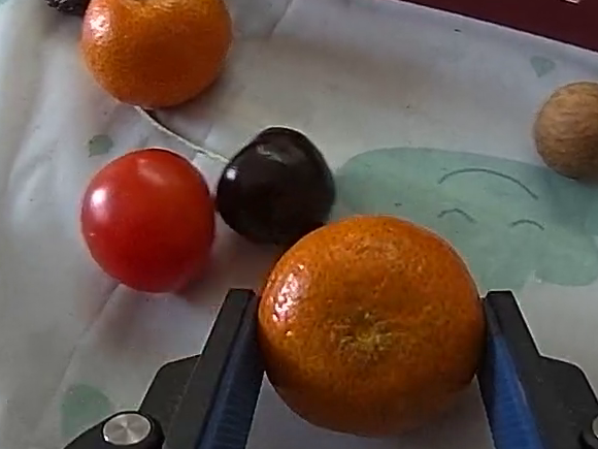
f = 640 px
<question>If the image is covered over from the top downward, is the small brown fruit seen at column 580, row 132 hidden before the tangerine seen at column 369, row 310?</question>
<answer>yes</answer>
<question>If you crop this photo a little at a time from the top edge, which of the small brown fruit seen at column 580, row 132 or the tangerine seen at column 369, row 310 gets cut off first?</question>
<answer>the small brown fruit</answer>
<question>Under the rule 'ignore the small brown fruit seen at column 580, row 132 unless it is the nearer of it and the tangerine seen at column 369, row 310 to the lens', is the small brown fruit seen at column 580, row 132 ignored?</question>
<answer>yes</answer>
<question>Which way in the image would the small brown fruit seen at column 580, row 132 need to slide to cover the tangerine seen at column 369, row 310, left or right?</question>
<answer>left</answer>
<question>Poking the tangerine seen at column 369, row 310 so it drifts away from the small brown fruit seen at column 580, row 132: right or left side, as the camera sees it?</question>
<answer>right</answer>
